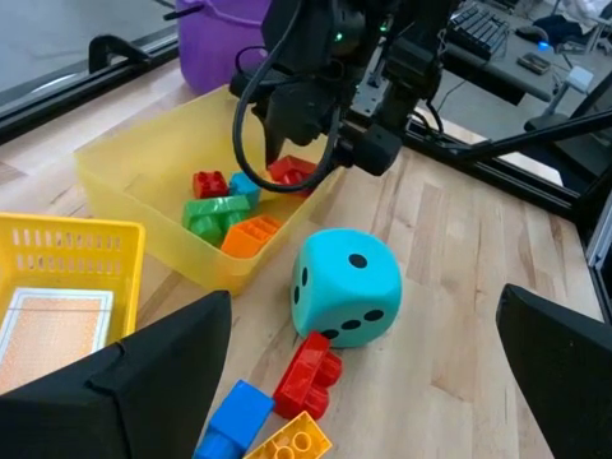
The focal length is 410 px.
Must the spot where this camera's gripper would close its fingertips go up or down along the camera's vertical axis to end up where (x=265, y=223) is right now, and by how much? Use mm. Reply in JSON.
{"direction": "up", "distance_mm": 25}

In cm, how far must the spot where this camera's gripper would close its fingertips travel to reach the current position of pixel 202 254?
25.8

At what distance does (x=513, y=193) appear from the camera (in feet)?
2.243

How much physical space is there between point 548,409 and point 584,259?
64.8 cm

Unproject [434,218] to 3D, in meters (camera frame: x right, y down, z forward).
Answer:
(0.179, -0.015, 0.567)

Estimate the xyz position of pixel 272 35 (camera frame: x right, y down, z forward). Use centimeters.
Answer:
(-2.6, -15.4, 32.8)

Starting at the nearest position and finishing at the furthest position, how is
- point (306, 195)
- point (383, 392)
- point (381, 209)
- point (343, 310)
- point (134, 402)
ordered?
point (134, 402) < point (343, 310) < point (383, 392) < point (306, 195) < point (381, 209)

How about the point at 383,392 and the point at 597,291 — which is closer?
the point at 383,392

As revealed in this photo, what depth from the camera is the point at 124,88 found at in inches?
22.79

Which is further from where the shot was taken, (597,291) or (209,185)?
(597,291)

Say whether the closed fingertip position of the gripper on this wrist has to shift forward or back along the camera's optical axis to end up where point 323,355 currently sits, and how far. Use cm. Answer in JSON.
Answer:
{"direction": "forward", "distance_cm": 22.5}

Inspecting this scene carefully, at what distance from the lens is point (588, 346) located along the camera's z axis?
0.233 feet

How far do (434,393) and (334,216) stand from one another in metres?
0.233

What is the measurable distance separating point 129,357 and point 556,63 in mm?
1432

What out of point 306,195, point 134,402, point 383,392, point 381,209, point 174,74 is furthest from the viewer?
point 174,74

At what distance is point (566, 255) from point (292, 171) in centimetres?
43.7

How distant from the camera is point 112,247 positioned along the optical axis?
34.2cm

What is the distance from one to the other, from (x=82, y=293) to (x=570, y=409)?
32.1cm

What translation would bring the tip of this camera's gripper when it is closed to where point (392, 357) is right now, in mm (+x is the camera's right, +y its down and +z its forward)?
(66, 101, 278)

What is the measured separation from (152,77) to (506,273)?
57.3 cm

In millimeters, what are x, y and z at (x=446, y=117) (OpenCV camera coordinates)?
(343, -271, 989)

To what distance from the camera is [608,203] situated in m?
0.621

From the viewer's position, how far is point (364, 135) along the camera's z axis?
1.373ft

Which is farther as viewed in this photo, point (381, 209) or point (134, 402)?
point (381, 209)

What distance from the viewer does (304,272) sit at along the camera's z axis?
359 millimetres

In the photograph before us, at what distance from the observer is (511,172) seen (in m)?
0.704

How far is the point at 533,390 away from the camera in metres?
0.088
